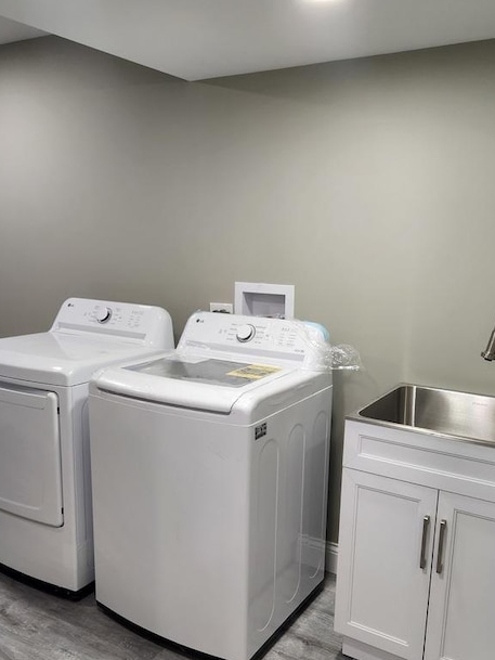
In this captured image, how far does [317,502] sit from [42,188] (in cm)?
223

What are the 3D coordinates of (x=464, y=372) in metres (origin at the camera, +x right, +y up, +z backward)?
(0.81, -0.16, -2.31)

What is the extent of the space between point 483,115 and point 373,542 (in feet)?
4.94

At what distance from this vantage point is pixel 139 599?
2.17 meters

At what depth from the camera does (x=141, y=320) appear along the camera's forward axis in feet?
9.43

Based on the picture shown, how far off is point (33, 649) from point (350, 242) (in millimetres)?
1946

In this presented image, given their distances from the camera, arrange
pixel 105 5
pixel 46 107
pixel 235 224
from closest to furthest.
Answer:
1. pixel 105 5
2. pixel 235 224
3. pixel 46 107

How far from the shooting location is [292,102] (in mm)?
2574

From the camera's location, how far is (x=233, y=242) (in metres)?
2.80

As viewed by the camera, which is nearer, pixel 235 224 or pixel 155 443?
pixel 155 443

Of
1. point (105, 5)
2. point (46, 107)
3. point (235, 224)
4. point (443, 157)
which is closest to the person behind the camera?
point (105, 5)

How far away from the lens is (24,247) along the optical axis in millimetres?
3546

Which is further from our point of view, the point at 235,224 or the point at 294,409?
the point at 235,224

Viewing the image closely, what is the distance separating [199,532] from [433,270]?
1285 millimetres

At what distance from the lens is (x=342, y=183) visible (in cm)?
251

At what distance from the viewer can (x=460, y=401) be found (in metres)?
2.31

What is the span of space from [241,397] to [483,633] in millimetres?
1028

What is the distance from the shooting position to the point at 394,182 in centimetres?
240

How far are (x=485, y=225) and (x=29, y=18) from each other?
5.46ft

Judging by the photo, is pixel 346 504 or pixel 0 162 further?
pixel 0 162

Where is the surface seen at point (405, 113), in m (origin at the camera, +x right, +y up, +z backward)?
(0.58, 0.79, -2.35)

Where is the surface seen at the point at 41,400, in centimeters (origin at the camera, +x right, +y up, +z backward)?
(-77, -27, -230)

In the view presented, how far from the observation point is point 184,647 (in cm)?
212
